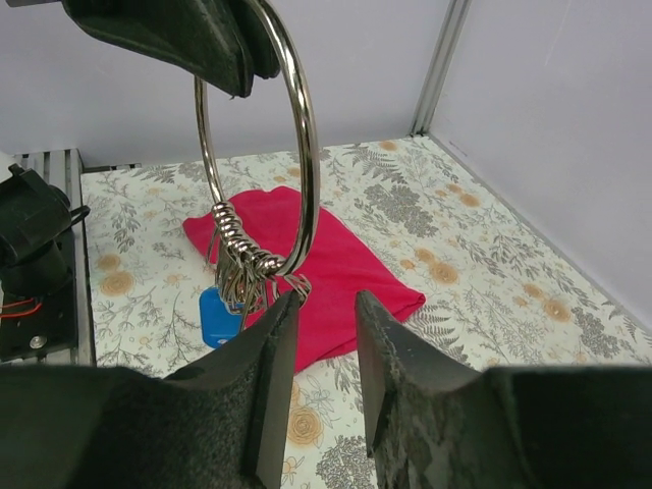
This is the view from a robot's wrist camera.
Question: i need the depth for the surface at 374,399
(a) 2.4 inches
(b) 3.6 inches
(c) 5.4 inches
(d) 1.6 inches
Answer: (b)

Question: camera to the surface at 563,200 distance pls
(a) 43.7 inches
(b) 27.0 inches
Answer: (b)

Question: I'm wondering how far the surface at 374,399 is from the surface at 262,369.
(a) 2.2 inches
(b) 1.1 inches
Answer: (b)

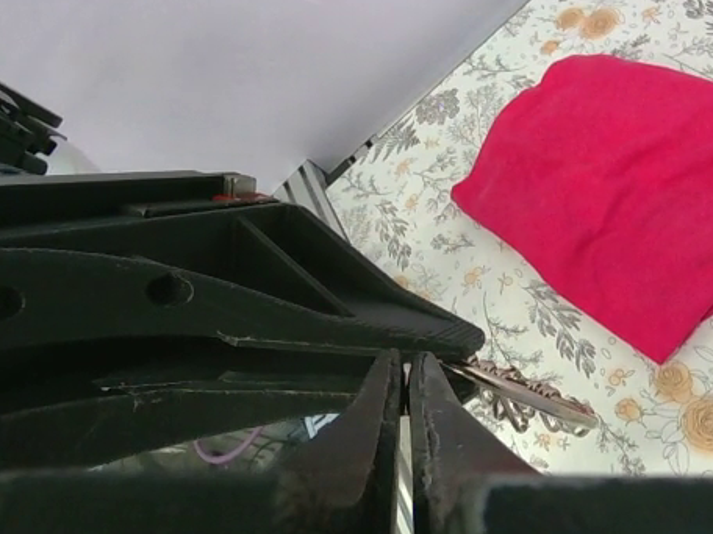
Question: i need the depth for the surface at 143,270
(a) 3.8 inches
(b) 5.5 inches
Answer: (b)

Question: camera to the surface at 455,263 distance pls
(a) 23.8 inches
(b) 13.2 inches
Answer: (a)

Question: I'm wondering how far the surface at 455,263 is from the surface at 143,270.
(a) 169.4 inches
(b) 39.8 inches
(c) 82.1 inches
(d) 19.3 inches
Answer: (d)

